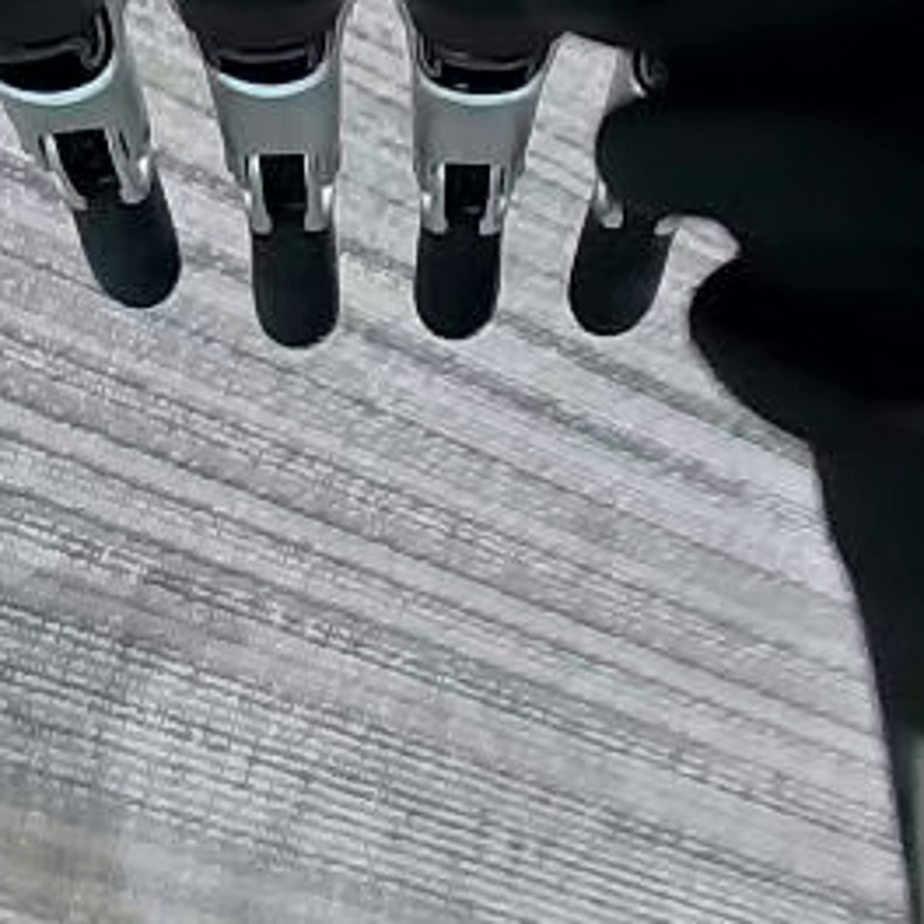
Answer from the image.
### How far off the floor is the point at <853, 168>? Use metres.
0.315 m

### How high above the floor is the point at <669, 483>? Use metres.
0.000 m

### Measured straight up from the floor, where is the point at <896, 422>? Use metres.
0.308 m

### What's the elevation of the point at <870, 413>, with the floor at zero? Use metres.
0.307 m

